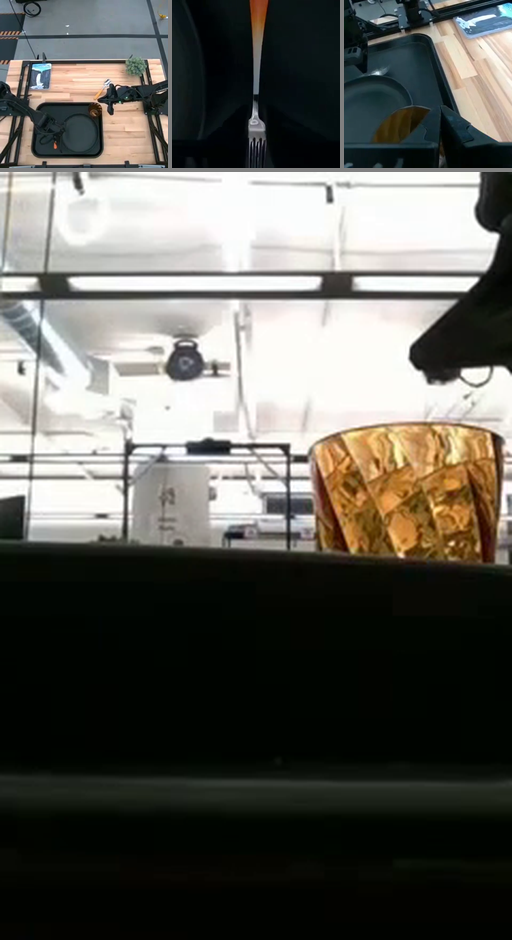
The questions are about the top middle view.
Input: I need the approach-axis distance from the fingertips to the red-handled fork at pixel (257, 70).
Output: approximately 3.2 centimetres
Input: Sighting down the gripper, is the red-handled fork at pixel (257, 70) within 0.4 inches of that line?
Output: no
